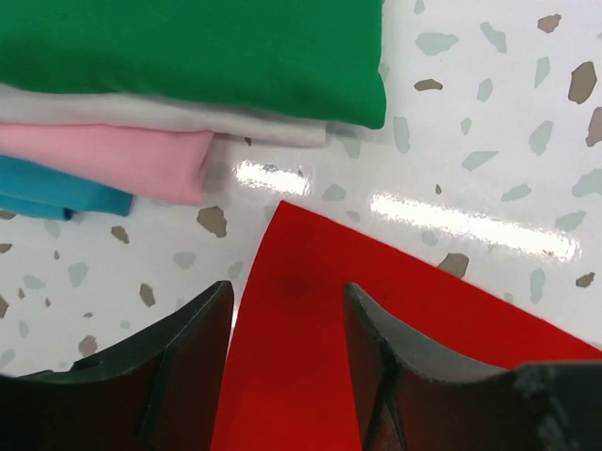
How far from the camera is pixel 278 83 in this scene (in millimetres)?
140

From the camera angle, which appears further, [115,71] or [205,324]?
[115,71]

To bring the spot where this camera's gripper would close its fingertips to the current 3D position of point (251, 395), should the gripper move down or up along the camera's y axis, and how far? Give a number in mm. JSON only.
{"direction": "down", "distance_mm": 67}

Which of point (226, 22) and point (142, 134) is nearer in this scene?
point (226, 22)

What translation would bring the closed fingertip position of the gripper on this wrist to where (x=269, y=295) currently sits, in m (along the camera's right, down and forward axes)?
(-0.012, 0.012, 0.052)

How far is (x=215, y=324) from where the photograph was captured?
0.376ft

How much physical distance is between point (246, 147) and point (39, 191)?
0.106 m

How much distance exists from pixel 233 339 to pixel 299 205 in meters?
0.082

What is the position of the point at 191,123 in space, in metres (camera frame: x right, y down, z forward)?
(-0.052, -0.047, 0.163)

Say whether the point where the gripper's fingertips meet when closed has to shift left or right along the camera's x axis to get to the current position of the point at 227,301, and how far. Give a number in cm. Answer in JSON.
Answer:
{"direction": "left", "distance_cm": 2.0}

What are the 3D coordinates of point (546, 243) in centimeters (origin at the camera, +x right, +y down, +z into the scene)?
(12.3, 0.8, 18.6)

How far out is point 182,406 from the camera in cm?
8.4

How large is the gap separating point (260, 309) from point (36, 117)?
0.135 metres

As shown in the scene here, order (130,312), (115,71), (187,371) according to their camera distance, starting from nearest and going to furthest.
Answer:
(187,371) → (115,71) → (130,312)

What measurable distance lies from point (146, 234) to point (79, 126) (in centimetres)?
6.7

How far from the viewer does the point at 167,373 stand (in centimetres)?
7.5

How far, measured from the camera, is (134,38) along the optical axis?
12.2cm

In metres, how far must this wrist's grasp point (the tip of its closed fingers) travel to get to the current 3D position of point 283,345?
0.064

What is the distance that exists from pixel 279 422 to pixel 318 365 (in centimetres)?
3.9

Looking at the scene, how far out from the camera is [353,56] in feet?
0.482

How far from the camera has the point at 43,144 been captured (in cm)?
16.1

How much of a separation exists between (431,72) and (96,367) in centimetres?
19.1

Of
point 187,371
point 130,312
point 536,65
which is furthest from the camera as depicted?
point 130,312

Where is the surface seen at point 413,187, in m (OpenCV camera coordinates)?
(0.056, -0.021, 0.191)

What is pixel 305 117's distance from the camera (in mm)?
160

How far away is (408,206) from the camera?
192 millimetres
